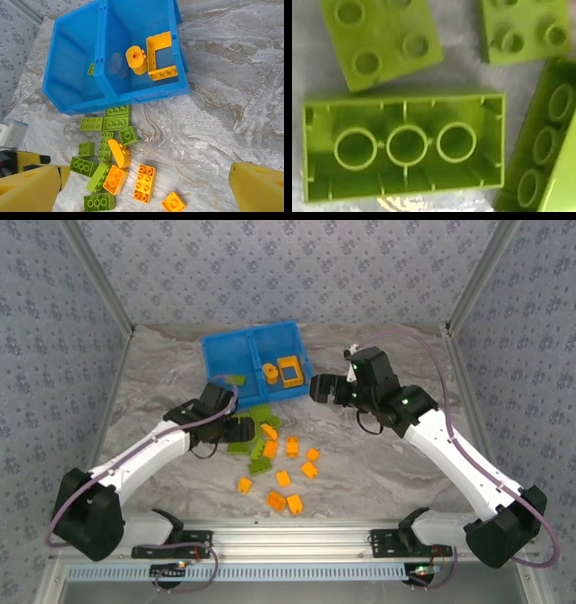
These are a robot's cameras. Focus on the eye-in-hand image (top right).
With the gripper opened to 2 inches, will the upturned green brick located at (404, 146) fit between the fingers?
Yes
